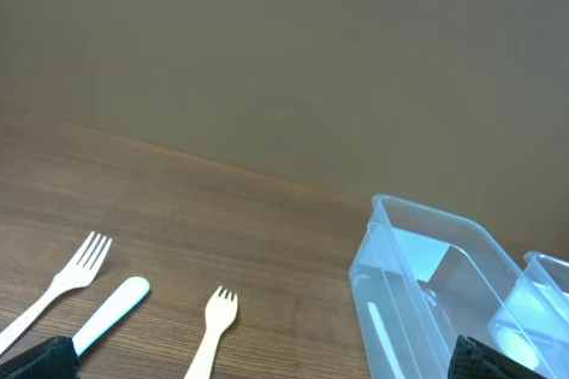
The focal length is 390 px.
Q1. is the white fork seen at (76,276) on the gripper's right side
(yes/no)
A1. No

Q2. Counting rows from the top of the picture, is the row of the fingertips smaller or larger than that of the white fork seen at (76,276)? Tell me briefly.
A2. The row number is larger for the fingertips.

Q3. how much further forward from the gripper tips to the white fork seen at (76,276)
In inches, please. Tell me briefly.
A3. Roughly 8.0 inches.

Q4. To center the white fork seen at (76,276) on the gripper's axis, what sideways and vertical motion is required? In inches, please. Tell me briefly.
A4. It's 6.3 inches left and 4.6 inches down.

